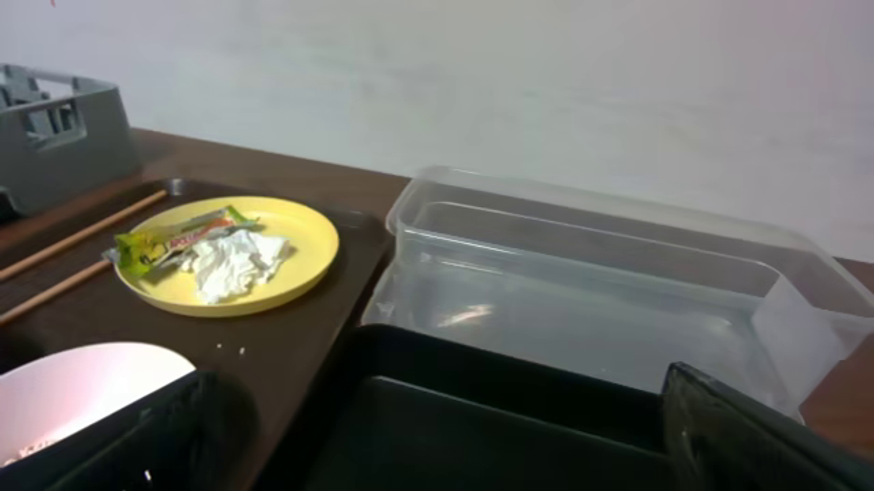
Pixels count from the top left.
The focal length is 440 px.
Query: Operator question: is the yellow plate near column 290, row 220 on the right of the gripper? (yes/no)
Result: no
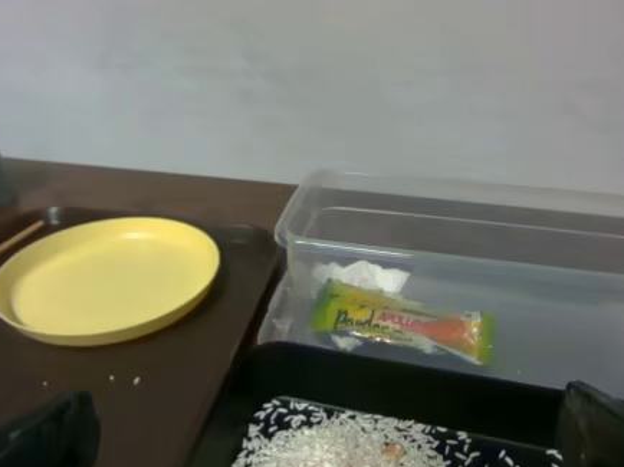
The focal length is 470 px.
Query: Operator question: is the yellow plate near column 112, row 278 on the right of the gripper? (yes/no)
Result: no
